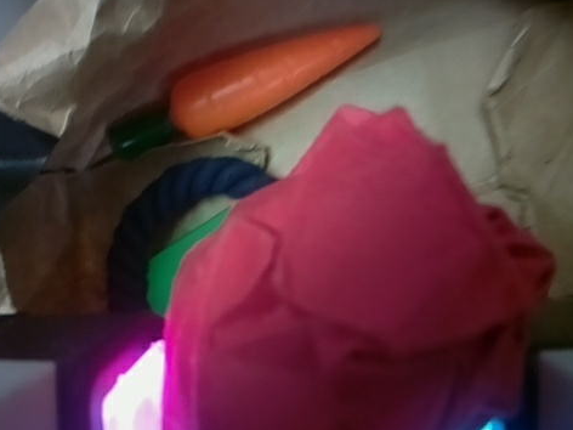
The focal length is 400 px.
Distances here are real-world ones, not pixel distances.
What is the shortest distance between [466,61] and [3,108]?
0.173m

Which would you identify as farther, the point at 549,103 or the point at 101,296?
the point at 101,296

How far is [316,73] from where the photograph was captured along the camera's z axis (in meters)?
0.171

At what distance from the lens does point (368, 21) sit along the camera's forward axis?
0.555 ft

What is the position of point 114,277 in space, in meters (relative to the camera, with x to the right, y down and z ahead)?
(-0.081, 0.030, 0.186)

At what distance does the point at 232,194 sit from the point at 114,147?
0.063 meters

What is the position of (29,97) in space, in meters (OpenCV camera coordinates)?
(-0.066, -0.030, 0.097)

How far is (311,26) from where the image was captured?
0.555 ft

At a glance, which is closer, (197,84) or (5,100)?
(5,100)

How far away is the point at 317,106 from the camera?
0.183 metres

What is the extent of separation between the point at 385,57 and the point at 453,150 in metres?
0.051

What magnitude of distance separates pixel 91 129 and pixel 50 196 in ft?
0.113

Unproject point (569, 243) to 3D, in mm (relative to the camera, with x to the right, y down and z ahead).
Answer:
(119, 12, 165)

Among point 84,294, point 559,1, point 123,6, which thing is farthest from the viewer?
point 84,294

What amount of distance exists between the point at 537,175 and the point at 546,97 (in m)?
0.033

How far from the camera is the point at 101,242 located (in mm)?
201

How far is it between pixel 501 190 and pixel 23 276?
201mm

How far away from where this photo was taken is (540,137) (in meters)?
0.165

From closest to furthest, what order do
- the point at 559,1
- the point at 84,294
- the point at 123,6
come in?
the point at 123,6, the point at 559,1, the point at 84,294

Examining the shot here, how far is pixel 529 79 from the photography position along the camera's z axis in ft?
0.538

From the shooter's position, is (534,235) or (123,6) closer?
(123,6)

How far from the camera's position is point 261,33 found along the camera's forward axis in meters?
0.171

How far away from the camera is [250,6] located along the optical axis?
159 mm
